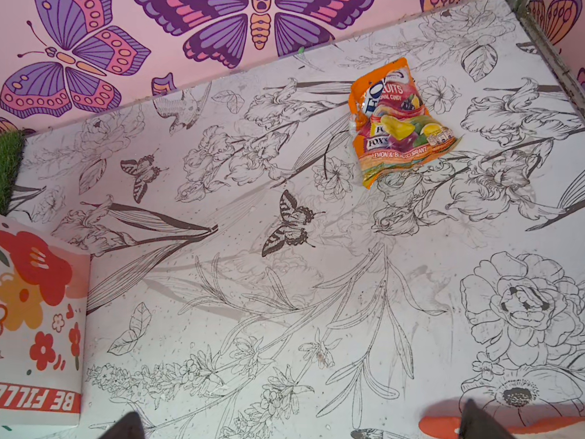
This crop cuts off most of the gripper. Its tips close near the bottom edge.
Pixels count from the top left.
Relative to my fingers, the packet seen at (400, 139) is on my right.
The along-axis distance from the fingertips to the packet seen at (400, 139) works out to 33.0 centimeters.
